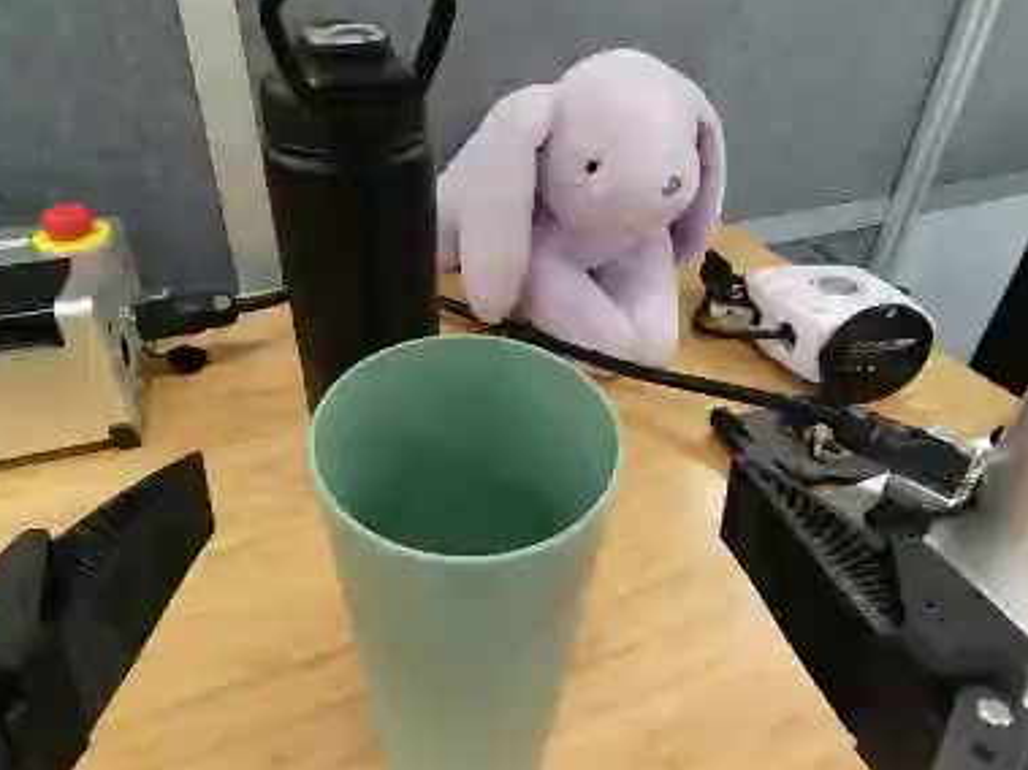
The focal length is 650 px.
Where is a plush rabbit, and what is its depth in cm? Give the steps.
Position in the image: (606, 201)
Edge pixels: (543, 329), (619, 49)
Apparent span = sqrt((619 - 543)^2 + (329 - 49)^2) = 290 px
True span ≈ 19.3 cm
Distance = focal length * true span / apparent span = 650 * 19.3 / 290 = 43.3 cm
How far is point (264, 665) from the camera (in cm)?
28.8
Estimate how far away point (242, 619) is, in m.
0.307
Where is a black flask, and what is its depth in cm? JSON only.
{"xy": [353, 212], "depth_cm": 25.2}
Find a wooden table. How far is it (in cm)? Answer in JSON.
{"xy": [256, 757], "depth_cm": 25.7}
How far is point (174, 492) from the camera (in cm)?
15.9
